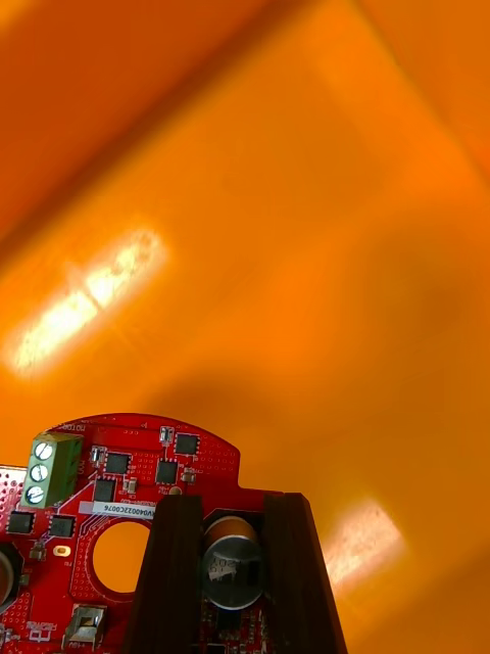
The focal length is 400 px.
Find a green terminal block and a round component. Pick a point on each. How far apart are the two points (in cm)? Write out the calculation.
Green terminal block: pixel (53, 466), depth ≈ 9.4 cm
Round component: pixel (232, 562), depth ≈ 8.9 cm
Difference across the image ≈ 4.7 cm
Depth difference = 9.4 - 8.9 = 0.5 cm
Distance = √(difference across the image² + depth difference²) = √(4.7² + 0.5²) = 4.7 cm
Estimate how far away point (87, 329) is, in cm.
15.8
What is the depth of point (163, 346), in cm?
15.8
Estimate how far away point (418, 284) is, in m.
0.15
